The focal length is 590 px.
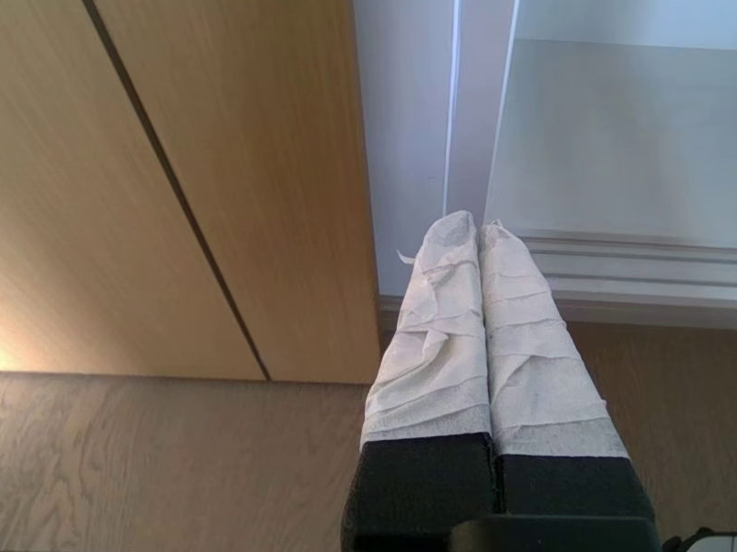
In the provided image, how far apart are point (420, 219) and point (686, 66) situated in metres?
0.764

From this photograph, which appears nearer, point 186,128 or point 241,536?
point 186,128

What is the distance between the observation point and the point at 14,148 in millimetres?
472

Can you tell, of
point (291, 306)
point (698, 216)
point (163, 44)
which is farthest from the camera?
point (698, 216)

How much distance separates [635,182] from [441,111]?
1.710 feet

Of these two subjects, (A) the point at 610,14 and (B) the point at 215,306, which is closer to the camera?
(B) the point at 215,306

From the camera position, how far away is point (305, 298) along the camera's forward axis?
632 millimetres

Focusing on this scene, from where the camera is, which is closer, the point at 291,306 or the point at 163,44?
the point at 163,44

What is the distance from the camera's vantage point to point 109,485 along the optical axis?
771mm

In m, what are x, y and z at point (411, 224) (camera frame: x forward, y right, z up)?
(0.702, 0.053, 0.061)

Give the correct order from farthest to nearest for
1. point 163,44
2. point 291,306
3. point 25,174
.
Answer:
point 291,306
point 25,174
point 163,44

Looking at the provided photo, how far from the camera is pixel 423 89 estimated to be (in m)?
0.542

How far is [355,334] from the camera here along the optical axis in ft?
2.290

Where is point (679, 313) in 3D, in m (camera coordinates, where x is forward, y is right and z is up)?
(0.847, 0.462, -0.056)

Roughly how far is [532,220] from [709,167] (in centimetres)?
33.4

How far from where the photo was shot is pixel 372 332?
68.8cm

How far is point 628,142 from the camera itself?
98.3 centimetres

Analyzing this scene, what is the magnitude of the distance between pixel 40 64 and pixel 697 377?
33.67 inches

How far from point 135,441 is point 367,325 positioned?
36.2 centimetres

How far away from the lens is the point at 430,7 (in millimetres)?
475

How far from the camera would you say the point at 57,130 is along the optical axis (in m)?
0.454

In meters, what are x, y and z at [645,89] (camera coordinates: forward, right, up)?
(1.060, 0.515, 0.347)

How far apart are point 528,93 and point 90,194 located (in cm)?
80.5
